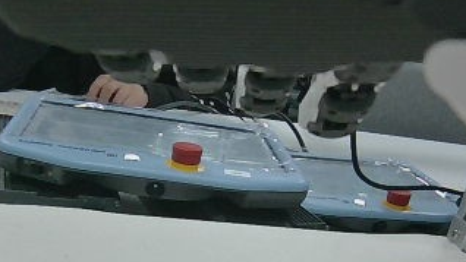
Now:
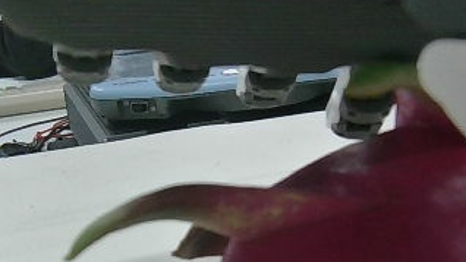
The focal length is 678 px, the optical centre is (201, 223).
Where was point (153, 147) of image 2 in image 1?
[19, 219]
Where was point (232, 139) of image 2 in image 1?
[95, 231]
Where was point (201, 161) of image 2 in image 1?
[52, 249]
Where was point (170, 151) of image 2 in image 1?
[32, 229]
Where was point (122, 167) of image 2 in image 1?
out of view
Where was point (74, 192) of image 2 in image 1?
out of view
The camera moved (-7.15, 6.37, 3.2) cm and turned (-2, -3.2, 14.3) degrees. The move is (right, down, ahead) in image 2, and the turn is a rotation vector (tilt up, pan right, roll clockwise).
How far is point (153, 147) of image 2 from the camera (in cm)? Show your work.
In image 1: (19, 219)
Lens distortion: small
Without the rotation = (19, 219) rotated by (2, 3.2, -14.3) degrees = (60, 236)
Shift in x = 60 - 153 = -93 px
Pixels from centre = 60 - 201 = -141 px
Depth = (focal length * move right - pixels from centre * move ahead) / shift = (678 * (-7.15) - (-141) * 3.2) / (-93) = (-4847.7 - (-451.2)) / (-93) = -4396.5 / (-93) = 47.3 cm
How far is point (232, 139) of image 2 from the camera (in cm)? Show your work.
In image 1: (95, 231)
Lens distortion: small
Without the rotation = (95, 231) rotated by (2, 3.2, -14.3) degrees = (135, 229)
Shift in x = 135 - 232 = -97 px
Pixels from centre = 135 - 201 = -66 px
Depth = (focal length * move right - pixels from centre * move ahead) / shift = (678 * (-7.15) - (-66) * 3.2) / (-97) = (-4847.7 - (-211.2)) / (-97) = -4636.5 / (-97) = 47.8 cm
